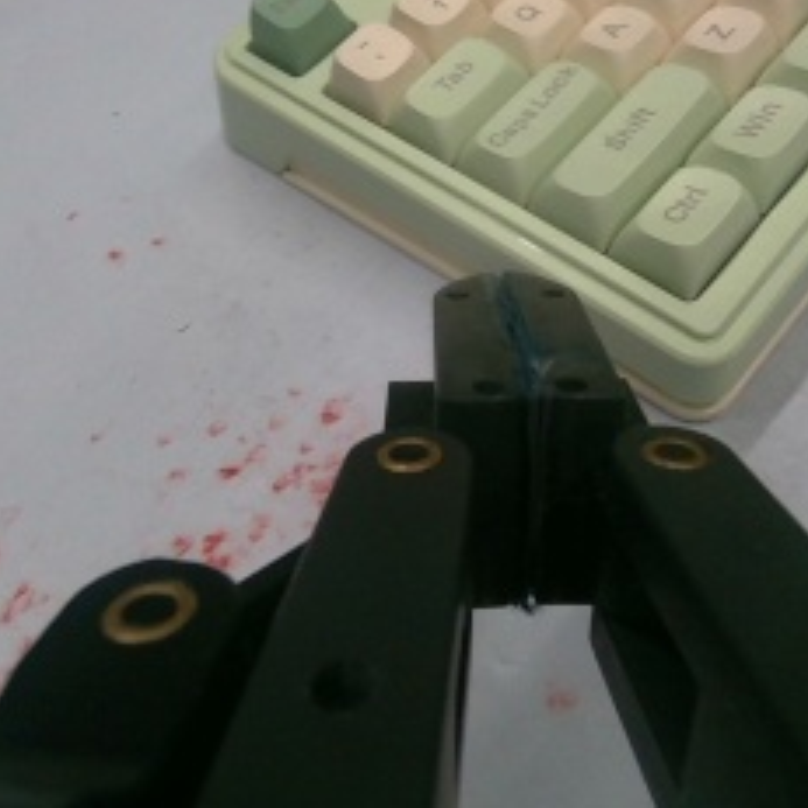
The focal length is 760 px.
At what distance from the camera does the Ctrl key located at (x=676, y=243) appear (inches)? Roughly 5.1 inches.
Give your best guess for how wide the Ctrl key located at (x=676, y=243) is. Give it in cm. Maybe 2.2 centimetres.
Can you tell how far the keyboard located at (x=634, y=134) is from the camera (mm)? Looks like 141 millimetres.
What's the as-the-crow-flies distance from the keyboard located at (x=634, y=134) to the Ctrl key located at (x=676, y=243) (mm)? Around 26 millimetres, point to point.
